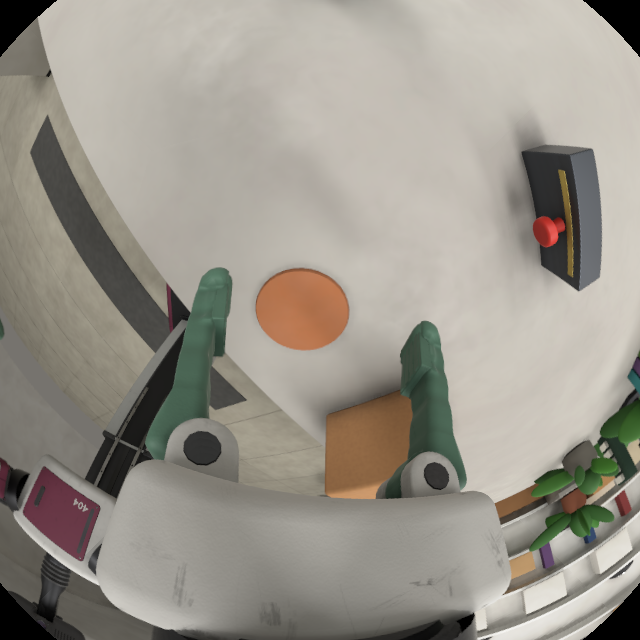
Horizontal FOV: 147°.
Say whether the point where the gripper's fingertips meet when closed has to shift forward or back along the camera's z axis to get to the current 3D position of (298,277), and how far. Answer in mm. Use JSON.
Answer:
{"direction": "forward", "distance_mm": 101}

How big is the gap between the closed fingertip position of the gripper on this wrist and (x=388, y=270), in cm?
12.7

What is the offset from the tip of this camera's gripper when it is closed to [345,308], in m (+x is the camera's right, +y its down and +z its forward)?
(0.024, -0.009, 0.118)

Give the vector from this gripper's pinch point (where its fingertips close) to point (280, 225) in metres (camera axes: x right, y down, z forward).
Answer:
(-0.038, -0.084, 0.079)

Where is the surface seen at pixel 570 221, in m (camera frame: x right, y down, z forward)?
(0.229, -0.090, 0.132)

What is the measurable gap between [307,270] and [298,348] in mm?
95

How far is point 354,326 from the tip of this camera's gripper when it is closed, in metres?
0.141

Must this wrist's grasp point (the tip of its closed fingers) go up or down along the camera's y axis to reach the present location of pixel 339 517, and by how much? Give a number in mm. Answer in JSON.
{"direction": "down", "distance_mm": 38}

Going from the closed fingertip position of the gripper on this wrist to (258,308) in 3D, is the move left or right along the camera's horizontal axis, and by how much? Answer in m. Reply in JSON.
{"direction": "left", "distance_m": 0.067}

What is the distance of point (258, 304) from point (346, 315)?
0.092 m

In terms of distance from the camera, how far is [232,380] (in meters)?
1.562

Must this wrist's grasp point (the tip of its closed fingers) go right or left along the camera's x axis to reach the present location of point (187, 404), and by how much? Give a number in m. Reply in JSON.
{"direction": "left", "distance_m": 0.039}

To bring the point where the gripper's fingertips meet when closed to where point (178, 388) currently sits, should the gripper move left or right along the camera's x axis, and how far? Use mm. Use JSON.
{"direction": "left", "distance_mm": 43}

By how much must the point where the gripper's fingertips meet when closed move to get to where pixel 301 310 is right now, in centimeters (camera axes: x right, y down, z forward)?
(-2.1, -0.7, 12.0)

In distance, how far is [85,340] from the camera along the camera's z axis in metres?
1.467

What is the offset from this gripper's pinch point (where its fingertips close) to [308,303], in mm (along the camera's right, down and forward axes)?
(-14, -14, 116)

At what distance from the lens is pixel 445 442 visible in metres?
0.071

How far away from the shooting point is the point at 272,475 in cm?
245.8

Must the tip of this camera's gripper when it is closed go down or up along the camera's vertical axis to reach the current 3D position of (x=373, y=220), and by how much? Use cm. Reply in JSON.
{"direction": "up", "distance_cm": 8.7}

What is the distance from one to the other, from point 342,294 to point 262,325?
0.094 meters
